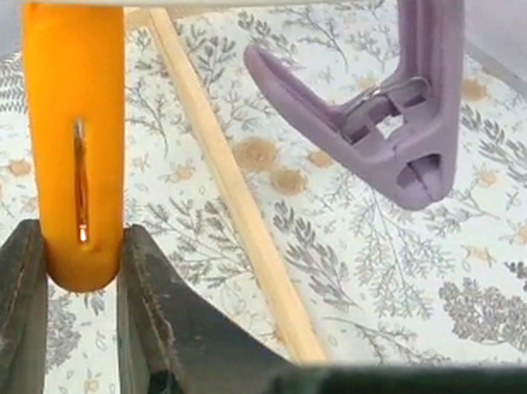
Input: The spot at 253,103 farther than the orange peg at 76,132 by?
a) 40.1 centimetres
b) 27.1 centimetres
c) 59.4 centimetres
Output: c
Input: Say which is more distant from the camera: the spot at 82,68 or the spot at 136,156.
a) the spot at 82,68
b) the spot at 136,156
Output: b
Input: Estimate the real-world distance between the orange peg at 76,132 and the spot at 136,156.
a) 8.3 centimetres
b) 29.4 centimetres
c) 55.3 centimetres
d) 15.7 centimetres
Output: c
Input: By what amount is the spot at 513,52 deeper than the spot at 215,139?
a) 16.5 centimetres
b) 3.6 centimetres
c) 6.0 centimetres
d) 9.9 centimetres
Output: d
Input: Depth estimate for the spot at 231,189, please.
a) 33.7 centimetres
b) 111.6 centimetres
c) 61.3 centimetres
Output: c
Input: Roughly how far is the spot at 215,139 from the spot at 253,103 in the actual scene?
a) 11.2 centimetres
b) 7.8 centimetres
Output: b
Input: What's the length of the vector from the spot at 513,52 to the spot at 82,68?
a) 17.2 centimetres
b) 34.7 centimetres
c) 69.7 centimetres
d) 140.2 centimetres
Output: c
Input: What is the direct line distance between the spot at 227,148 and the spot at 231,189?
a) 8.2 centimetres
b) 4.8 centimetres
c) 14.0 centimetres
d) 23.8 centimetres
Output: b
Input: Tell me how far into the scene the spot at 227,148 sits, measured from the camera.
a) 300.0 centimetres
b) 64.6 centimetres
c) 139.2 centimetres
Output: b
